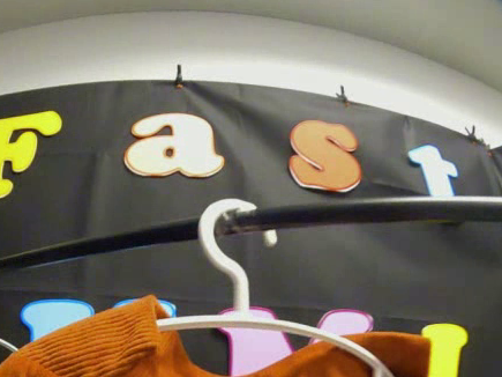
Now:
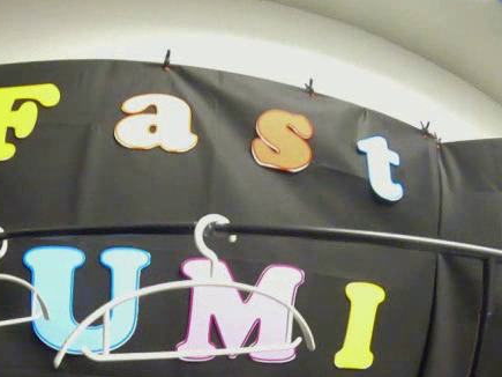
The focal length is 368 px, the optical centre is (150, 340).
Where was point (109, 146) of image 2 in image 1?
[119, 175]
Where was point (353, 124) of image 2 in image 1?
[399, 133]
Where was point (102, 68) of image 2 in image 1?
[107, 91]
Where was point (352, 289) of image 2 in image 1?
[430, 332]
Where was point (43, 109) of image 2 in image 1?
[43, 138]
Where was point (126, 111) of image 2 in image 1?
[137, 134]
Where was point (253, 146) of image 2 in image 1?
[291, 165]
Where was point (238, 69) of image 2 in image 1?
[259, 82]
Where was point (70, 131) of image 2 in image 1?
[74, 161]
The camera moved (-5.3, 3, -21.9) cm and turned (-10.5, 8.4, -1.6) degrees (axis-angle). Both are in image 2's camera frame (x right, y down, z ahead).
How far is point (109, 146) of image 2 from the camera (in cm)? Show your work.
In image 1: (119, 175)
Lens distortion: too large to triangulate
Depth by eye ≈ 92.0 cm
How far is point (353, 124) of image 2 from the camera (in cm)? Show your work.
In image 1: (399, 133)
Lens distortion: too large to triangulate
Depth by eye ≈ 90.7 cm
